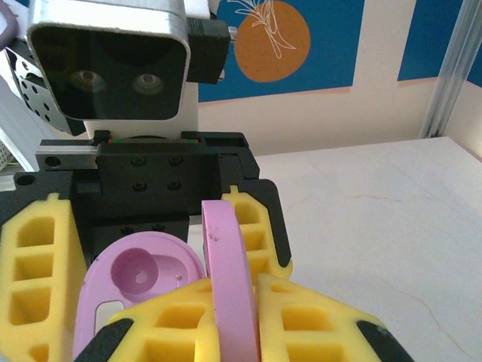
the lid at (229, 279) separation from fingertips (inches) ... 1.2
